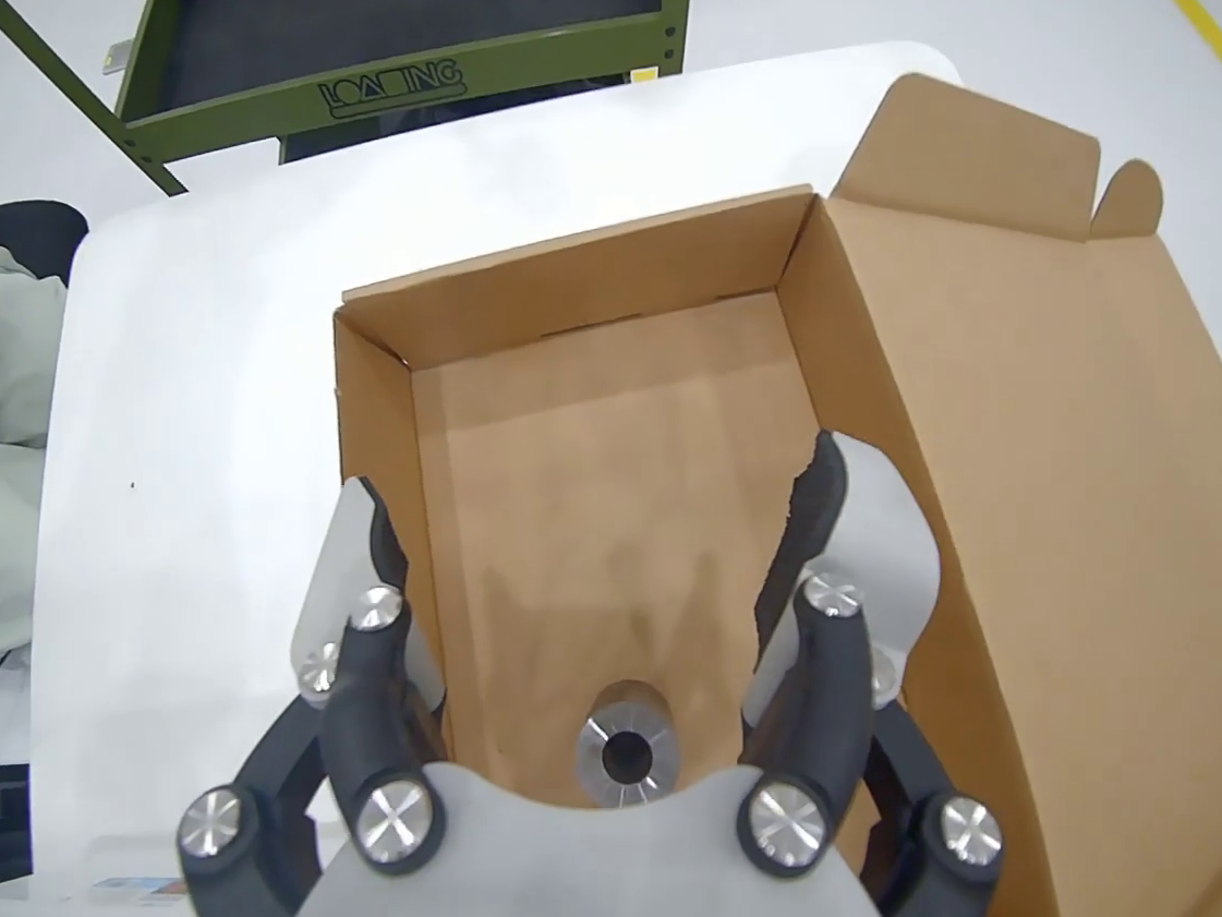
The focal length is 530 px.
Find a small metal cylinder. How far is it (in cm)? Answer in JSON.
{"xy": [629, 750], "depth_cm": 18.6}
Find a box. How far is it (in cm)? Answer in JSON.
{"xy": [581, 426], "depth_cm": 26.9}
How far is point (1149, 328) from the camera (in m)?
0.266
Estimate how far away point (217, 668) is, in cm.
25.8
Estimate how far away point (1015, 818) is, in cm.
16.0
